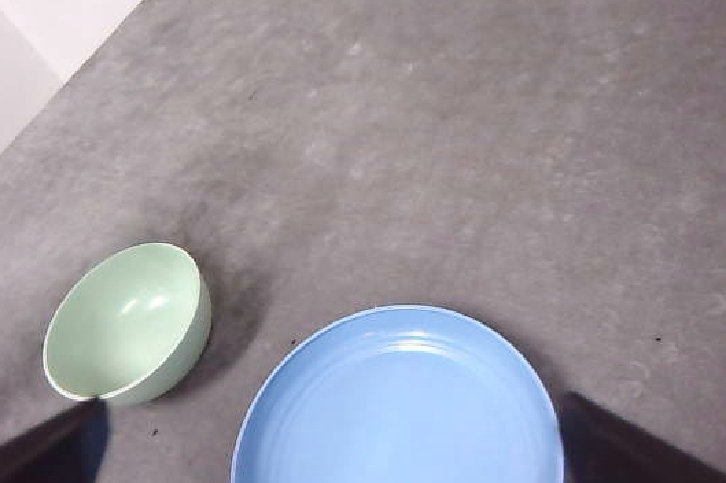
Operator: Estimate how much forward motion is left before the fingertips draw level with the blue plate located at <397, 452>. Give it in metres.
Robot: Approximately 0.210 m.
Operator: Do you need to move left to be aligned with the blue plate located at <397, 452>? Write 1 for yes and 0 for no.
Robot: 0
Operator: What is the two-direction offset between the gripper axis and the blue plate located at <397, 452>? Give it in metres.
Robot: 0.039 m to the right / 0.174 m down.
